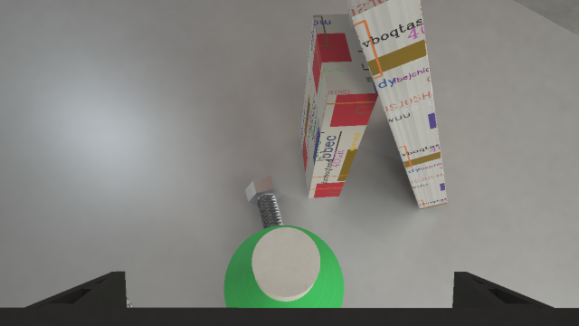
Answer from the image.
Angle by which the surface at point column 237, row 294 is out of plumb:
32°
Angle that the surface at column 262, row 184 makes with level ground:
1°
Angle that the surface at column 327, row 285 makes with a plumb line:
32°
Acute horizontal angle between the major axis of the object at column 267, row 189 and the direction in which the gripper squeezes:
74°
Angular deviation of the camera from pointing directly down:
31°
